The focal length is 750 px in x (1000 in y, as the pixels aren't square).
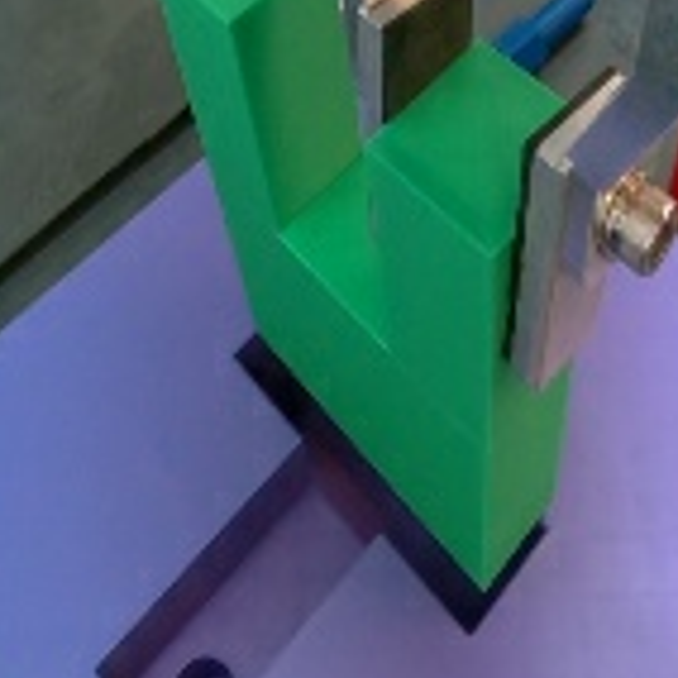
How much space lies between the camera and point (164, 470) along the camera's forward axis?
0.231 meters

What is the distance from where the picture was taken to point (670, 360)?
0.228 meters

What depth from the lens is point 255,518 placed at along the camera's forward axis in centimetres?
23.0

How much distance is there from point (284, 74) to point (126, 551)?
113 mm

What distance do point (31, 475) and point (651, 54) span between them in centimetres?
20.1

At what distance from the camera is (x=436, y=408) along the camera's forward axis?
0.161 meters

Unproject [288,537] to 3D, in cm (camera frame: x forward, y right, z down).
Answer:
(23.8, -1.6, 4.7)

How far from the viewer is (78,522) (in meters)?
0.226

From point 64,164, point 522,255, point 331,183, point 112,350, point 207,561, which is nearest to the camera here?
point 522,255

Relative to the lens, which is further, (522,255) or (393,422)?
(393,422)

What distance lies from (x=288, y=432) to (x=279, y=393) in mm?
41

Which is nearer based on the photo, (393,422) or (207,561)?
(393,422)

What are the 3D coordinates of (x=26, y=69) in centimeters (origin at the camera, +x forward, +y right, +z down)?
(35.1, -13.5, -8.7)

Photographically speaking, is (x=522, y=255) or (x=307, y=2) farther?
(x=307, y=2)

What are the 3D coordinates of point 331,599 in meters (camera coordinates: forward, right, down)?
(0.206, -0.002, 0.054)

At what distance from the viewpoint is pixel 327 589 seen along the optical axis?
228mm

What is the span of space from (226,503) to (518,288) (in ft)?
0.401

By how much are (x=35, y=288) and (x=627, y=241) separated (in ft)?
0.970

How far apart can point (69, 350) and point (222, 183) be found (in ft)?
0.281

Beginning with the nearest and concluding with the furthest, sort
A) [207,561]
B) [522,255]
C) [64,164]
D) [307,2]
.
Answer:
1. [522,255]
2. [307,2]
3. [207,561]
4. [64,164]

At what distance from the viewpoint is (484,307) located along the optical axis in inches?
5.03

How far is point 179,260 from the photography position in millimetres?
270

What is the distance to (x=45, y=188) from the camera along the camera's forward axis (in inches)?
13.96
